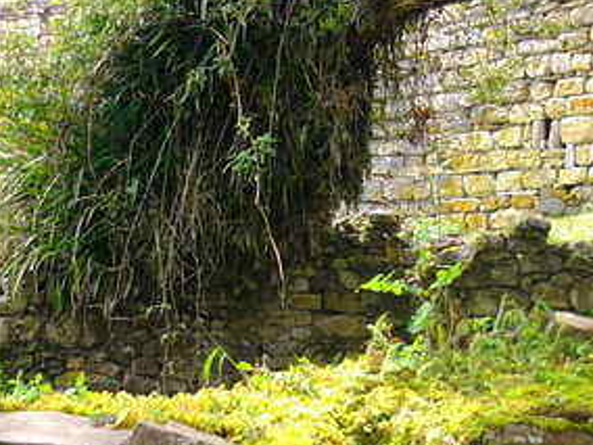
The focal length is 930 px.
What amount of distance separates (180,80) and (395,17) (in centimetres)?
108

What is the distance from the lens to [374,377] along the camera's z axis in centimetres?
233

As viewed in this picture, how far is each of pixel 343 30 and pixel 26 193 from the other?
5.55 feet

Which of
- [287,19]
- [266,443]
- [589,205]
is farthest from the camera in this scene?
[589,205]

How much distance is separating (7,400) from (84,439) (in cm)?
39

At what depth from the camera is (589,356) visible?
233 cm

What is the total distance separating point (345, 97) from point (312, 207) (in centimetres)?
59

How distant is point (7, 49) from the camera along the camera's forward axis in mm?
4740

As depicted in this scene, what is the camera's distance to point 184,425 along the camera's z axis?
202 cm

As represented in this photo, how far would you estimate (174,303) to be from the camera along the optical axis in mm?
4436

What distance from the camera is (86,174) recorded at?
14.3 feet

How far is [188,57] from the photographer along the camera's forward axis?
430cm

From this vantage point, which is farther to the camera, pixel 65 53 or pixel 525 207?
pixel 525 207

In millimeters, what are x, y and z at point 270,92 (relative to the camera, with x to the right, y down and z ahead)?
(-127, -591, 4324)

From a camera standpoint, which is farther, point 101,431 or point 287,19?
point 287,19

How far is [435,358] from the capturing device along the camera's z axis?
239cm

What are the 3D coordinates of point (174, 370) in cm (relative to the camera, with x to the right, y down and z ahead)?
(-61, 74, 460)

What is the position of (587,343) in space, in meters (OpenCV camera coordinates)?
(0.73, 0.31, 2.40)

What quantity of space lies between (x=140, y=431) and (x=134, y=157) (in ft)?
8.74

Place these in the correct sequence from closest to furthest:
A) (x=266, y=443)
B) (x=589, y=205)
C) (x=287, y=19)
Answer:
(x=266, y=443), (x=287, y=19), (x=589, y=205)

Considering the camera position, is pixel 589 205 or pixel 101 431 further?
pixel 589 205

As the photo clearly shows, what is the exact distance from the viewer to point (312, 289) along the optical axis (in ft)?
16.0

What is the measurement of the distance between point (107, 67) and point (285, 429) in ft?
8.84
